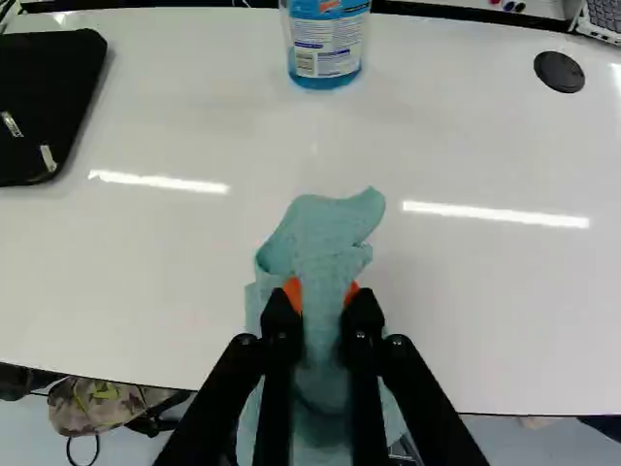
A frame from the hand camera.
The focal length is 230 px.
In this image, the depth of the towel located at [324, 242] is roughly 137 millimeters.
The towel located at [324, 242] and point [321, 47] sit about 294 millimeters from each other.
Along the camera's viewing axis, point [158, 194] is 316 millimeters out.
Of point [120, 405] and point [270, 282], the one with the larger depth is point [120, 405].
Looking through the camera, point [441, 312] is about 278 millimeters away.
